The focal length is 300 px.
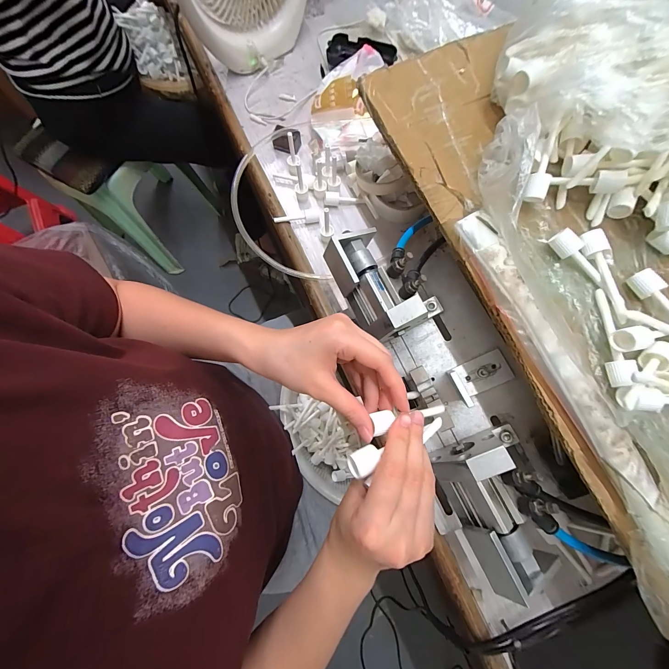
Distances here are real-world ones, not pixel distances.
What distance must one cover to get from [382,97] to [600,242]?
0.864ft

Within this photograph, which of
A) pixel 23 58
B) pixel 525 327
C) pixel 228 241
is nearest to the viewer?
pixel 525 327

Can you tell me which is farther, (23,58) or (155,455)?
(23,58)

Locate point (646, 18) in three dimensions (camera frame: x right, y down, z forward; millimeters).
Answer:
(220, -222, 210)

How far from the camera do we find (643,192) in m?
0.260

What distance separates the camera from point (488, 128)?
31.2 centimetres

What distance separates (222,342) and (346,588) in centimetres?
22.2

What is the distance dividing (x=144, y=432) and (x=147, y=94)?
0.912m

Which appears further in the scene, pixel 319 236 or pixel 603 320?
pixel 319 236

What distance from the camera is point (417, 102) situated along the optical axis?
0.325m

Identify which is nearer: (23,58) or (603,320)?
(603,320)

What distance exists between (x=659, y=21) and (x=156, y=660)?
50.2cm

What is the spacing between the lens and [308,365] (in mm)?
228

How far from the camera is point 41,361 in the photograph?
16.4cm

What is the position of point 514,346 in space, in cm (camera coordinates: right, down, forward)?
(15.4, 1.0, 25.5)

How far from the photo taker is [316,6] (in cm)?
54.2

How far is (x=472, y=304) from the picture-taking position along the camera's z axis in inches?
13.56

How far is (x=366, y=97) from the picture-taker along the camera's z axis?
331 millimetres

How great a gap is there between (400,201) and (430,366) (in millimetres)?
258

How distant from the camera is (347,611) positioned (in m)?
0.238

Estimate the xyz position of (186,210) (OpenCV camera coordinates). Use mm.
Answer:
(-621, -519, 1251)

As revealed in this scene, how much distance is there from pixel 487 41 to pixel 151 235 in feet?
3.298

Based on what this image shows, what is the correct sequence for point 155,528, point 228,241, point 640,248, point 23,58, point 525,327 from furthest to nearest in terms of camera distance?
point 228,241, point 23,58, point 640,248, point 525,327, point 155,528
